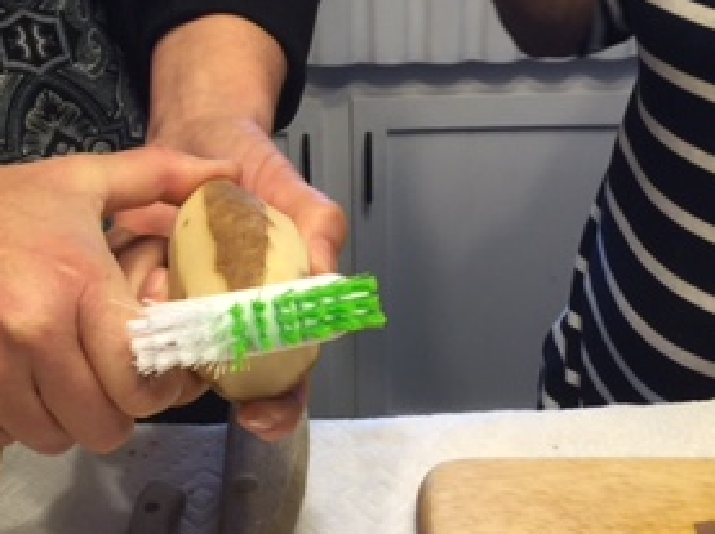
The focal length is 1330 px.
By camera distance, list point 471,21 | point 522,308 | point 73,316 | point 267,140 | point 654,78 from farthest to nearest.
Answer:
point 522,308 → point 471,21 → point 654,78 → point 267,140 → point 73,316

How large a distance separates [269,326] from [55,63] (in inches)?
17.4

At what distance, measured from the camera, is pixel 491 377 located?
1953mm

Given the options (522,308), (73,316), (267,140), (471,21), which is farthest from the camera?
(522,308)

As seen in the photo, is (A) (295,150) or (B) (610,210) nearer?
(B) (610,210)

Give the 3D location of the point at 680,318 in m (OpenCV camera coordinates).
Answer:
(0.25, 0.04, 1.04)

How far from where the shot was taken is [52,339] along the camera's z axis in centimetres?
65

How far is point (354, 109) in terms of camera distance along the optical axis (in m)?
1.65

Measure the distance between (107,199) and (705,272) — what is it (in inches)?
19.5

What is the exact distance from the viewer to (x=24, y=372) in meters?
0.67

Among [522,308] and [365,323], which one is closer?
[365,323]

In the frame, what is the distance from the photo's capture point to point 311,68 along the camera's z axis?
161 centimetres

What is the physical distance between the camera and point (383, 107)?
1654mm

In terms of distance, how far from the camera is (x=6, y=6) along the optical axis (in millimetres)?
965

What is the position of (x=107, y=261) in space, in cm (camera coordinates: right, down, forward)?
(-13, 0, 68)

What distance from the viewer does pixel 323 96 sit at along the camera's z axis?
5.39 ft

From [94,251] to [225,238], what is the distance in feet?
0.22

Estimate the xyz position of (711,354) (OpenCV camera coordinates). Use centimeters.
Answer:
(27, 7, 103)

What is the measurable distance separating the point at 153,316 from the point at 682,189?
526 mm

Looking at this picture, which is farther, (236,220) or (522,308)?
(522,308)

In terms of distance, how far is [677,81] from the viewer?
103 centimetres

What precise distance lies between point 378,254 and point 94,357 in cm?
116

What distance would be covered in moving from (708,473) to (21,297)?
47cm
